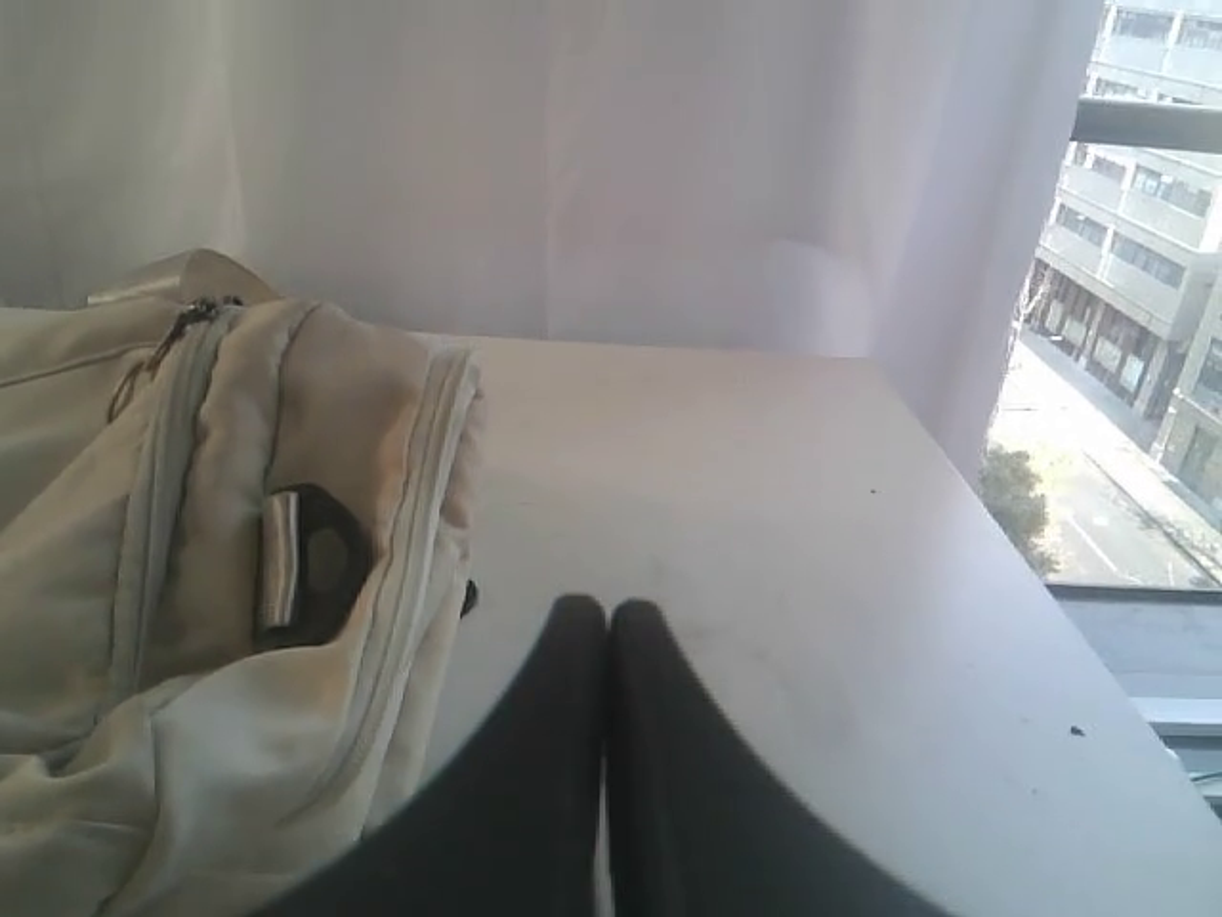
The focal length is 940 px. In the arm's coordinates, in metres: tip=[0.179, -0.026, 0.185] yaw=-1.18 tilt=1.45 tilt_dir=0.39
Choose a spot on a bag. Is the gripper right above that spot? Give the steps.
Bag: pixel (235, 478)
Going straight down, the gripper lands: below the image
Error right in the image ≈ -0.103 m
Error up in the image ≈ 0.141 m
Image right, in the arm's axes = (cos(yaw), sin(yaw)) = (cos(-1.18), sin(-1.18)) = (0.381, -0.925)
Image up, in the arm's axes = (-sin(yaw), cos(yaw)) = (0.925, 0.381)
Move = error right × image right + error up × image up = -0.103 × (0.381, -0.925) + 0.141 × (0.925, 0.381) = (0.091, 0.149) m
New position = tip + move = (0.179, -0.026) + (0.091, 0.149) = (0.270, 0.123) m
Length of the move = √(0.091² + 0.149²) = 0.175 m
Lined up (within 0.02 m)? 0.175 ≥ 0.02, so no
